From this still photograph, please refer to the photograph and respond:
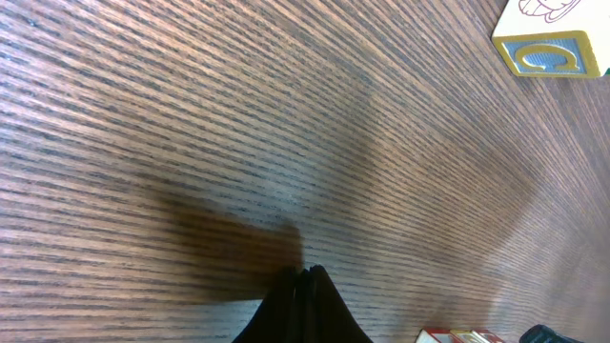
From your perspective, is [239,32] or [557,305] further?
[557,305]

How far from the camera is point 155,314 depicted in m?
0.077

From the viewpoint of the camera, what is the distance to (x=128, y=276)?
0.071 meters

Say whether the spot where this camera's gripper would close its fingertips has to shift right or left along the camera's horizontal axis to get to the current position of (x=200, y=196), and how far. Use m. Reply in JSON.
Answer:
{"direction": "left", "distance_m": 0.025}

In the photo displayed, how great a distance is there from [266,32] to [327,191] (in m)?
0.048

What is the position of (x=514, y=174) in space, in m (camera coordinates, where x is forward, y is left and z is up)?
(0.162, -0.109, -0.001)

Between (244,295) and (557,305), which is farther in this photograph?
(557,305)

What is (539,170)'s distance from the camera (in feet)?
0.584

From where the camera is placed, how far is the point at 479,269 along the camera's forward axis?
17.2 cm

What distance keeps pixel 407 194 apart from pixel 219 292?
2.94 inches

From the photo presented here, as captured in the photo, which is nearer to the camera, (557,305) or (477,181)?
(477,181)

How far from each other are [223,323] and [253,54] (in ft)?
0.243

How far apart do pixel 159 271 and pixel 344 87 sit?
0.069 m

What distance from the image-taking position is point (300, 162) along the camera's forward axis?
0.288 ft

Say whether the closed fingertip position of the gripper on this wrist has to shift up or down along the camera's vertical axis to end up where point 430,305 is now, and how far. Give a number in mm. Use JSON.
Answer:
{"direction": "down", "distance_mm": 32}

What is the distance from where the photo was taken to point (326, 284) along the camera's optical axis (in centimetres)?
7.8

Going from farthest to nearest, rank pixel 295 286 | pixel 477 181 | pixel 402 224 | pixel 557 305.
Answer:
pixel 557 305 → pixel 477 181 → pixel 402 224 → pixel 295 286

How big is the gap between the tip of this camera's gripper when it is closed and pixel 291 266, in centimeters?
0.6

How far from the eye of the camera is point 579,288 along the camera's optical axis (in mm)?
315

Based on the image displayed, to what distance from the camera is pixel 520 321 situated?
9.50 inches

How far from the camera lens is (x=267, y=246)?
0.294 ft

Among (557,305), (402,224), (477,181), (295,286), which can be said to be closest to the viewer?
(295,286)

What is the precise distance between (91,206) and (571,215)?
11.82 inches

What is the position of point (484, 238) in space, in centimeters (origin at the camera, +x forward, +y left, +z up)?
(16.4, -9.5, -3.6)

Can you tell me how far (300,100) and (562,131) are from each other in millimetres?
181

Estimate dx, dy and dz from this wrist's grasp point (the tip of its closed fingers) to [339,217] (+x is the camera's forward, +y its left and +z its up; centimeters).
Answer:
(0.7, -1.2, 1.9)

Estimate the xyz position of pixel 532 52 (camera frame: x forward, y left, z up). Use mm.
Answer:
(114, -84, 44)
